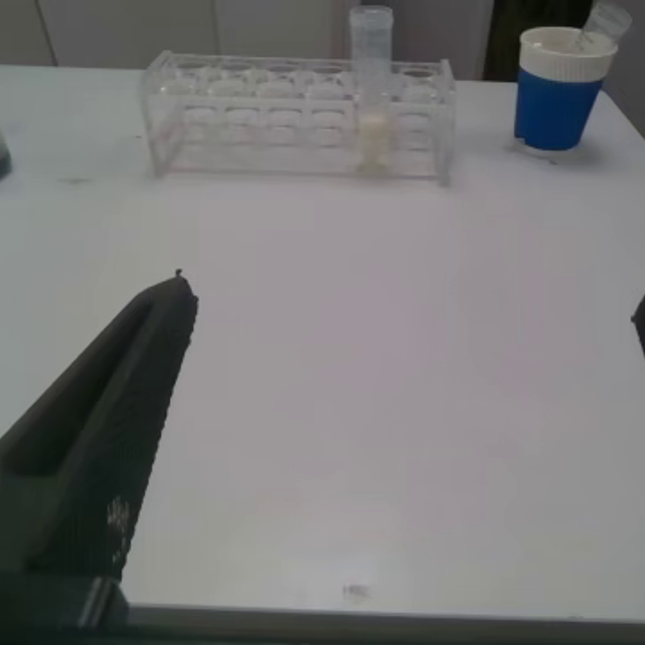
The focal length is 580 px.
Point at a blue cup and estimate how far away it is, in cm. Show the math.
Location: (563, 65)
Edges: (519, 86), (597, 93)
Apparent span = sqrt((597 - 519)^2 + (93 - 86)^2) = 78 px
Real span ≈ 6.3 cm
Distance = focal length * real span / apparent span = 580 * 6.3 / 78 = 46.8 cm
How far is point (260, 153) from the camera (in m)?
0.480
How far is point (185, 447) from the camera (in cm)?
27.1
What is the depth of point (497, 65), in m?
1.337
